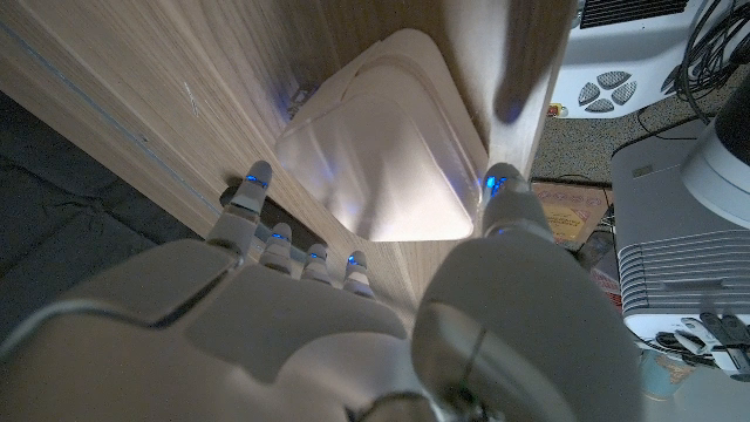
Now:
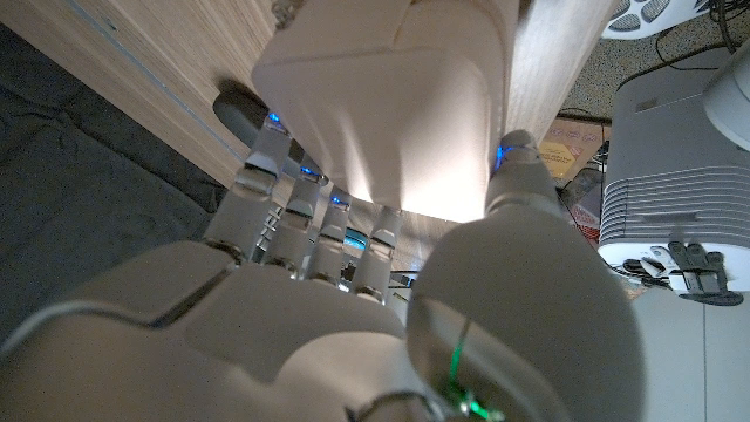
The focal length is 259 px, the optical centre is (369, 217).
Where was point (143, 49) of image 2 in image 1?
[167, 154]
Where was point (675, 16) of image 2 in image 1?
[645, 99]
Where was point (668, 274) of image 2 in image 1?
[710, 351]
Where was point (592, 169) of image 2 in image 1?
[604, 231]
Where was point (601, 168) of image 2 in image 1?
[612, 230]
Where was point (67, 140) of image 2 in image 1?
[95, 224]
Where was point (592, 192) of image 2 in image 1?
[608, 255]
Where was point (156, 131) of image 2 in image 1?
[174, 214]
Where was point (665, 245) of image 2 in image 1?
[696, 317]
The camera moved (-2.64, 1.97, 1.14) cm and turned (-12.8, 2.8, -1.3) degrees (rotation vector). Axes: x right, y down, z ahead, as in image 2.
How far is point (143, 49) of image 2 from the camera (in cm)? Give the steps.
Match in image 1: (167, 154)
Lens distortion: small, but non-square pixels can throw off triangulation
Depth by eye: about 29.9 cm
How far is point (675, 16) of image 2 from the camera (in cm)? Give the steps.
Match in image 1: (645, 99)
Lens distortion: small, but non-square pixels can throw off triangulation
Depth by eye: about 49.1 cm
